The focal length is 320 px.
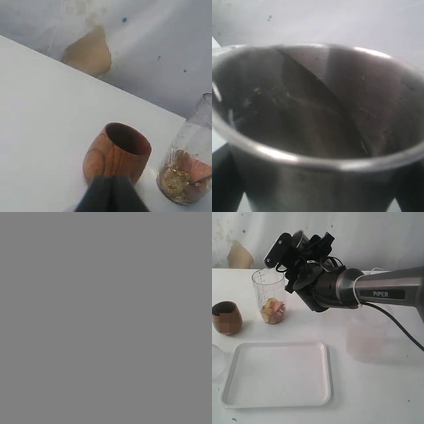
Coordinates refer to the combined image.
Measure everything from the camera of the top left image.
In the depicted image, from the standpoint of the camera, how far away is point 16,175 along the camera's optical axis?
0.37 metres

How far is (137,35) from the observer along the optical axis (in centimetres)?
73.9

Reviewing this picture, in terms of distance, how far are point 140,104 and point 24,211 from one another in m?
0.45

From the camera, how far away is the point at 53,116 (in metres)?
0.52

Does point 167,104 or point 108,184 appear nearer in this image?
point 108,184

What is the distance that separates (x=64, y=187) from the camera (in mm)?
391

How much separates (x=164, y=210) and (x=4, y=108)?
0.884 ft

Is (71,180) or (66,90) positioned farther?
(66,90)

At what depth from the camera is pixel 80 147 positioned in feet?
1.57

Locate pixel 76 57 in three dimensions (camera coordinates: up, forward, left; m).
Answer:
(0.115, 0.772, 0.071)

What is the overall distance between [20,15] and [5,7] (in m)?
0.04

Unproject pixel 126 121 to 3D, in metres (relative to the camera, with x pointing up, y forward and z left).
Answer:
(-0.029, 0.628, -0.040)

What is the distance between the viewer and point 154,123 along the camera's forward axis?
2.232 feet

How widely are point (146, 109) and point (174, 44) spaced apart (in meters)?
0.16

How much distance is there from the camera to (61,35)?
75.5 cm

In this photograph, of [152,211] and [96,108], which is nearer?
[152,211]

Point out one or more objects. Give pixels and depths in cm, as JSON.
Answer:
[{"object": "wooden cup", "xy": [118, 152], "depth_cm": 36.7}]

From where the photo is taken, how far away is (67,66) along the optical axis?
736mm
